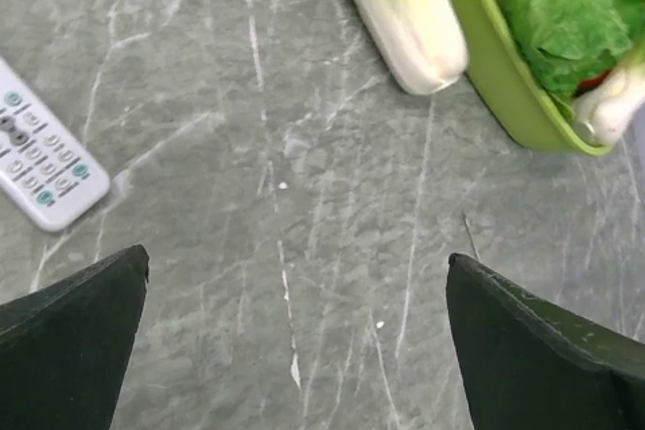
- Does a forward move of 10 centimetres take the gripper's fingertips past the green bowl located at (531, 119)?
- no
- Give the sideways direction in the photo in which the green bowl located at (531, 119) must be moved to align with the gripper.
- left
